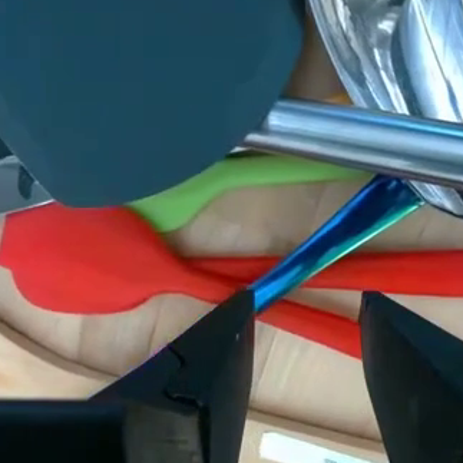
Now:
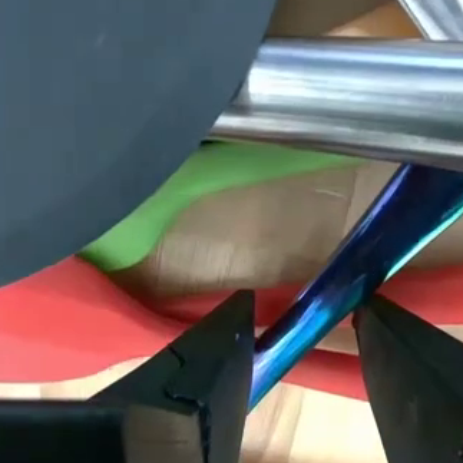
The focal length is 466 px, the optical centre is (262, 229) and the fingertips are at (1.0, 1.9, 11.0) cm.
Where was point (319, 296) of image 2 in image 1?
[294, 266]
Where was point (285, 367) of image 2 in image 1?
[262, 309]
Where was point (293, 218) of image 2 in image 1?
[281, 214]
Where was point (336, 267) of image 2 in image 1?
[309, 248]
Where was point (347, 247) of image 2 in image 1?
[319, 236]
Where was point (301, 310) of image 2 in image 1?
[281, 274]
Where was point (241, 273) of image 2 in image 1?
[244, 245]
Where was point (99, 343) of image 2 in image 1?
[141, 281]
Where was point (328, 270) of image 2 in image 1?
[304, 250]
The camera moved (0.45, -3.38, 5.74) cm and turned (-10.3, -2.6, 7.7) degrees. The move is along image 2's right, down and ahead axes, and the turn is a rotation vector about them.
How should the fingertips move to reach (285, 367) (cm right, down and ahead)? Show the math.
In image 1: (262, 309)
Lens distortion: small
Corrected for the turn = (262, 309) rotated by (10.3, 2.6, -7.7) degrees = (288, 223)
Parallax in y = 223 - 367 = -144 px
Pixels from centre = 223 - 229 = -6 px
Depth = (focal length × move down - pixels from centre × move ahead) / parallax = (466 × (-3.38) - (-6) × 5.74) / (-144) = (-1575.08 - (-34.44)) / (-144) = -1540.64 / (-144) = 10.7 cm
Right of the camera = (x - centre x) × depth / focal length = (285 - 262) × 10.7 / 466 = 0.5 cm
Down from the camera = (y - centre y) × depth / focal length = (367 - 229) × 10.7 / 466 = 3.2 cm
From the fingertips = (right, down, depth) - fingertips = (0.5, 3.2, 10.7) - (1.0, 1.9, 11.0) = (-0.5, 1.3, -0.3) cm
Would closing now pinch that exact spot? maybe
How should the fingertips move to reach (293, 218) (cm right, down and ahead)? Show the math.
In image 1: (281, 214)
Lens distortion: small
Corrected for the turn = (281, 214) rotated by (10.3, 2.6, -7.7) degrees = (295, 125)
Parallax in y = 125 - 218 = -93 px
Pixels from centre = 125 - 229 = -104 px
Depth = (focal length × move down - pixels from centre × move ahead) / parallax = (466 × (-3.38) - (-104) × 5.74) / (-93) = (-1575.08 - (-596.96)) / (-93) = -978.12 / (-93) = 10.5 cm
Right of the camera = (x - centre x) × depth / focal length = (293 - 262) × 10.5 / 466 = 0.7 cm
Down from the camera = (y - centre y) × depth / focal length = (218 - 229) × 10.5 / 466 = -0.2 cm
From the fingertips = (right, down, depth) - fingertips = (0.7, -0.2, 10.5) - (1.0, 1.9, 11.0) = (-0.3, -2.1, -0.5) cm
Would closing now pinch that exact spot? no
